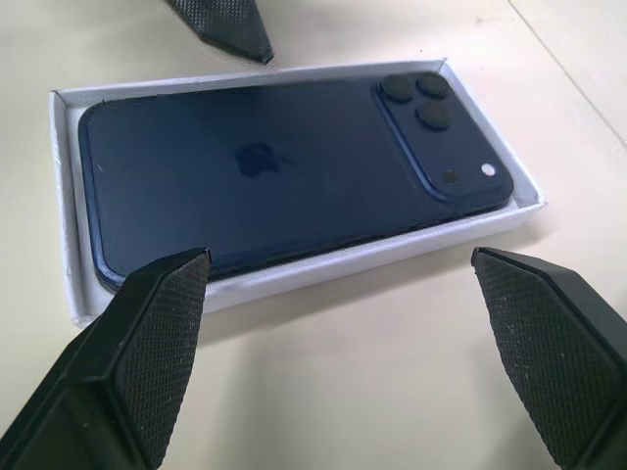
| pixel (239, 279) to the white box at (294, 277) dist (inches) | 0.7 |
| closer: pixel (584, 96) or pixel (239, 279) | pixel (239, 279) |
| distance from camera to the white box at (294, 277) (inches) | 4.9 |
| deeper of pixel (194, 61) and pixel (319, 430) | pixel (194, 61) |
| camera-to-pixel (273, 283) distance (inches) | 4.9 |
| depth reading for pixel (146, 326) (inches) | 2.5 |
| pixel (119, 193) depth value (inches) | 4.7 |
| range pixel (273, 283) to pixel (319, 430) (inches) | 1.8 |
